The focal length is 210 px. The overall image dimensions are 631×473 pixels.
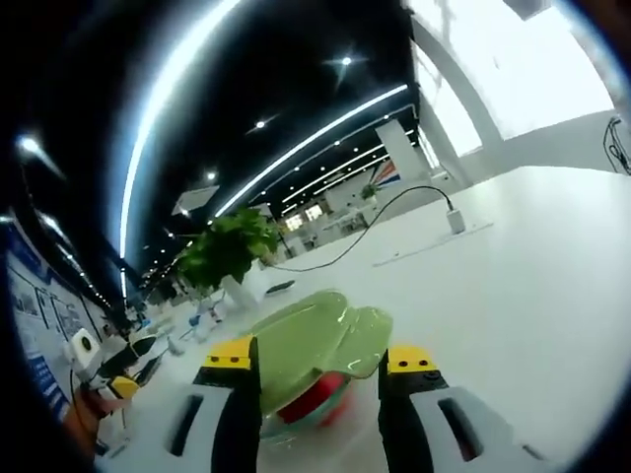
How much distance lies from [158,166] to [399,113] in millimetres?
5323

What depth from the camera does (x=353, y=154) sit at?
5.043m

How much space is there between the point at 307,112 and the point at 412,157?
287.0 cm

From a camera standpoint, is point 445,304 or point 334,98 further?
point 334,98

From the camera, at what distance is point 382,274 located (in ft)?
1.375

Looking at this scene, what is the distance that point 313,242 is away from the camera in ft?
17.144

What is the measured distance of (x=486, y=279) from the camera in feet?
0.683

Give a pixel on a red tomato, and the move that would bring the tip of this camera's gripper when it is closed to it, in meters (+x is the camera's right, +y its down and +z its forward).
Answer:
(315, 399), offset (-0.018, 0.030, -0.037)

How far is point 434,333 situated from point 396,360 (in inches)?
5.40

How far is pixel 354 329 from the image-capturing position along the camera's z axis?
12.1 centimetres

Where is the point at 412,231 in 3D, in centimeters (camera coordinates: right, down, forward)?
(27.1, -3.8, 63.0)

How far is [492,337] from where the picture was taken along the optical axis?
0.420 feet

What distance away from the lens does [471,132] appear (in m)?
1.907

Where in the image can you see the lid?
(311,340)

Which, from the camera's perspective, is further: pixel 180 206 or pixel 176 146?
pixel 180 206

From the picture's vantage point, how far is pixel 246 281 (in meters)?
0.630

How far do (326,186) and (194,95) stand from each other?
3.887 meters

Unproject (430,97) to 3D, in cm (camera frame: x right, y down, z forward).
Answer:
(185.0, -263.8, 275.2)

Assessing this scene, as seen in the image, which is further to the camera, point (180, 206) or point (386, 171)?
point (386, 171)
